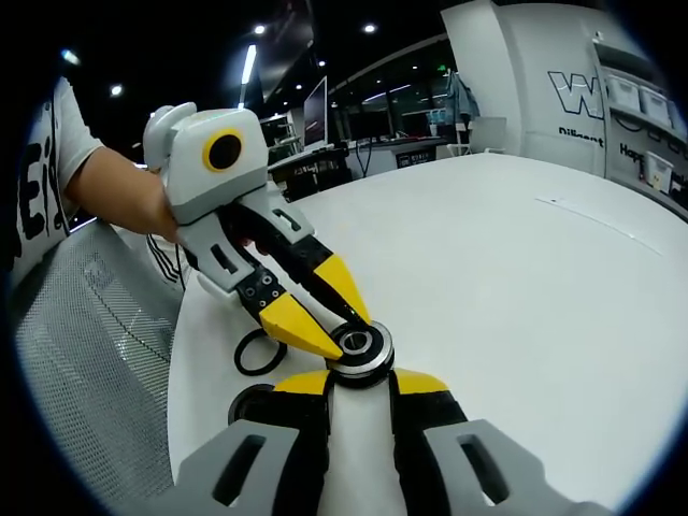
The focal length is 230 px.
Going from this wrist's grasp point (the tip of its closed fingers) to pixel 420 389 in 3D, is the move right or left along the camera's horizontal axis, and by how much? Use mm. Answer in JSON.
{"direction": "right", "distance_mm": 25}

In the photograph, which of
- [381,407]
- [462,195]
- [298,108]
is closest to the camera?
[381,407]

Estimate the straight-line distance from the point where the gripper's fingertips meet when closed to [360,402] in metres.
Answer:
0.022

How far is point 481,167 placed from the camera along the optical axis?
1.834ft

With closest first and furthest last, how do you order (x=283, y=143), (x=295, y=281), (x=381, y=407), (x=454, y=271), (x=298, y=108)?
(x=381, y=407) → (x=295, y=281) → (x=454, y=271) → (x=283, y=143) → (x=298, y=108)

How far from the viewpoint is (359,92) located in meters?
3.427

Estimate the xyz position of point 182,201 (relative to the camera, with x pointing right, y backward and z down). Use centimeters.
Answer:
(-10.4, -10.5, -3.8)

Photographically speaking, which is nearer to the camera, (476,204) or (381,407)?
(381,407)

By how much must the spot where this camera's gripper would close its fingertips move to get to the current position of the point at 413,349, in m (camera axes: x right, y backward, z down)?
(0.033, -0.008, -0.007)

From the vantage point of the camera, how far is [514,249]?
0.196 meters

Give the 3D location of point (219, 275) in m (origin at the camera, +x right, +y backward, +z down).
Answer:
(-0.078, -0.115, 0.007)

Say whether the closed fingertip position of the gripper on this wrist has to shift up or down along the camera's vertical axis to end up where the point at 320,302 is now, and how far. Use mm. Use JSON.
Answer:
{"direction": "up", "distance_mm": 36}

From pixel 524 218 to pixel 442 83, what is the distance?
3.559 metres

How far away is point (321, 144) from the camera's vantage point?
25.55 inches

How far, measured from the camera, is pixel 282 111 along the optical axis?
396.8 centimetres

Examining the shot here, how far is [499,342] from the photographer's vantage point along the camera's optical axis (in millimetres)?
118

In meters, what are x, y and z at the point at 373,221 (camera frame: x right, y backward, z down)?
(0.028, -0.328, -0.061)

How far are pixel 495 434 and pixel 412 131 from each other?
3.251 meters

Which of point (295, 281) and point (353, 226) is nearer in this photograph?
point (295, 281)

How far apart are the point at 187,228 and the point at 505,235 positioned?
30.6cm

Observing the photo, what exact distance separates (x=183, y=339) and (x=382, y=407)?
0.209 m

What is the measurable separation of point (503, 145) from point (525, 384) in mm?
2253

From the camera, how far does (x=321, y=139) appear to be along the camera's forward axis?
64.5cm

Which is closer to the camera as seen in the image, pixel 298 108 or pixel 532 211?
pixel 532 211

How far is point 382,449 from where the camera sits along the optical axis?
8.2 cm

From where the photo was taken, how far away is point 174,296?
25.0 centimetres

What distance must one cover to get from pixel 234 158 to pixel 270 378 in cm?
14.7
